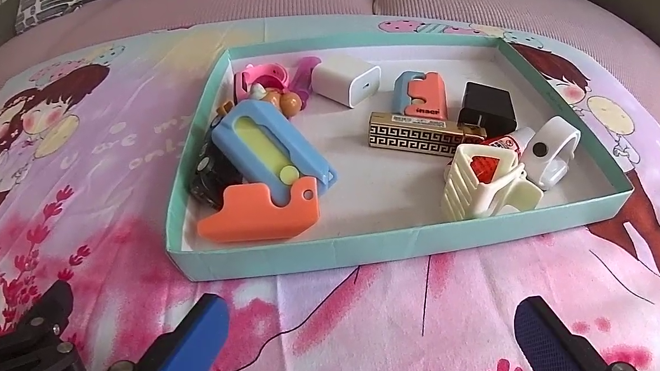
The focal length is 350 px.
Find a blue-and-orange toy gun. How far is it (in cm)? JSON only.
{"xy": [262, 165], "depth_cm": 17.8}
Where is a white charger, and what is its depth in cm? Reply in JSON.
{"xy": [346, 78], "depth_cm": 25.6}
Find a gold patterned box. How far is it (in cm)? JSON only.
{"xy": [419, 134], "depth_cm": 22.7}
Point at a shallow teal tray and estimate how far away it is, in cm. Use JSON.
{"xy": [306, 249], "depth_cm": 15.9}
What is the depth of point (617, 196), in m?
0.183
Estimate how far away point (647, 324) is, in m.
0.148
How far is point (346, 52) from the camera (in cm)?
31.9
